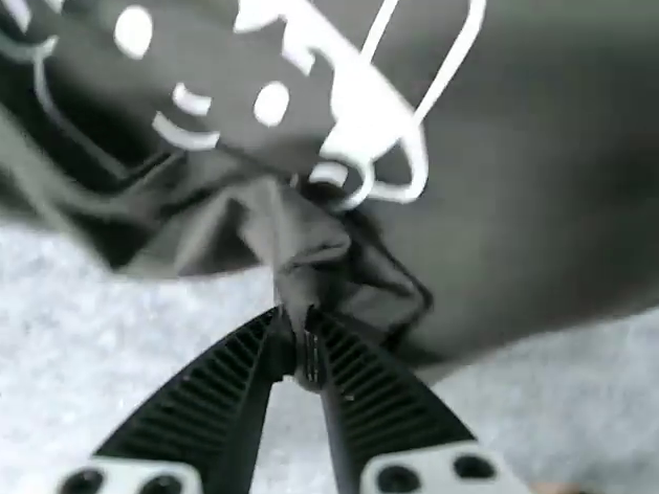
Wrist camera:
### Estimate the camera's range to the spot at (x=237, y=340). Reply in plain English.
Around 11.3cm.

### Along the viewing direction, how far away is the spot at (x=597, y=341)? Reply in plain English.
20.2cm, roughly.

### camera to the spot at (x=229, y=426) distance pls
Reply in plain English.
About 8.7cm.

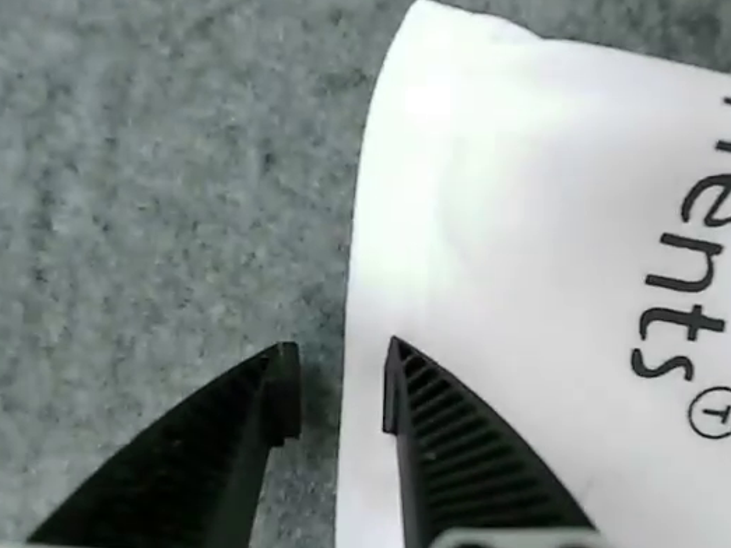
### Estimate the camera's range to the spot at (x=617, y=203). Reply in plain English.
Around 12.9cm.

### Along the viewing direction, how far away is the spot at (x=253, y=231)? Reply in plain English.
13.0cm, roughly.

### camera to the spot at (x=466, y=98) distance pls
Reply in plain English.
About 12.6cm.

